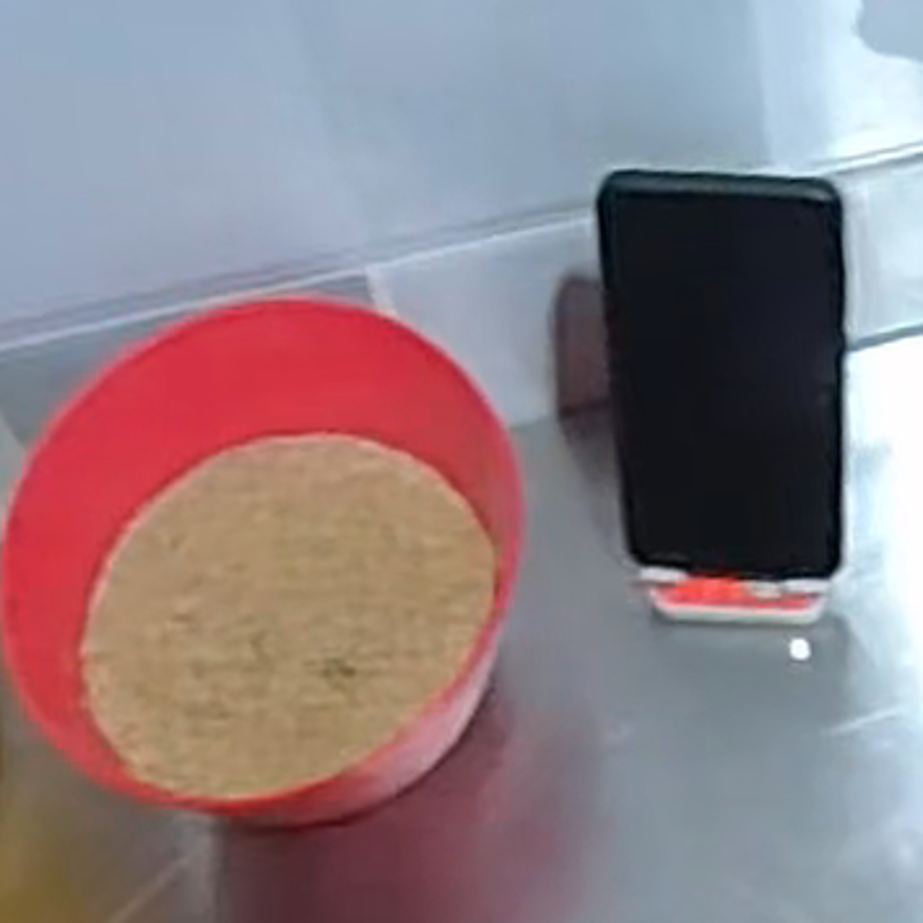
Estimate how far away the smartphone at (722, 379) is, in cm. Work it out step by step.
Edges: (722, 173), (722, 580)
Physical span parallel to the image plane ≈ 13.3 cm
Apparent span = 580 − 173 = 407 px
Focal length ≈ 2010 px
Depth = focal length × physical span ÷ apparent span = 2010 × 13.3 ÷ 407 = 65.7 cm
